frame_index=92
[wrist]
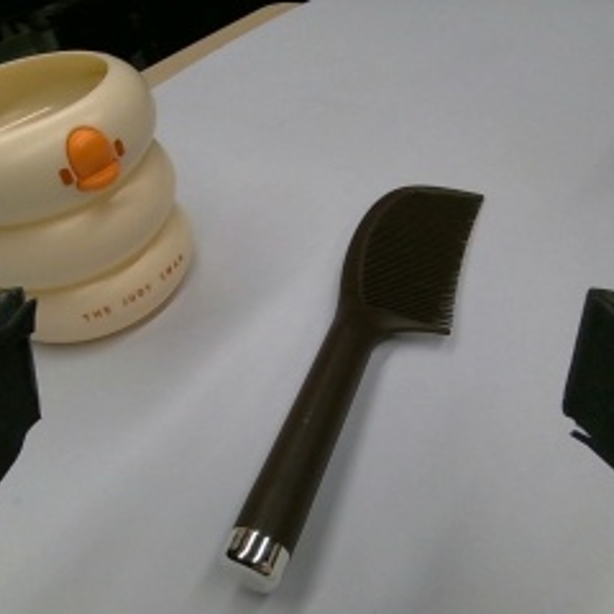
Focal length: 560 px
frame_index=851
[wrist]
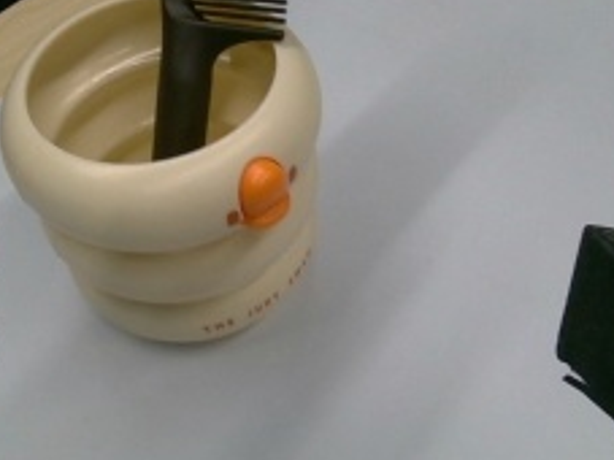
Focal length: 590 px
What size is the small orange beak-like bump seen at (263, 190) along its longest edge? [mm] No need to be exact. 21
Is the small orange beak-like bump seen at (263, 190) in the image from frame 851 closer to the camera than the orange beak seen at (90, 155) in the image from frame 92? Yep
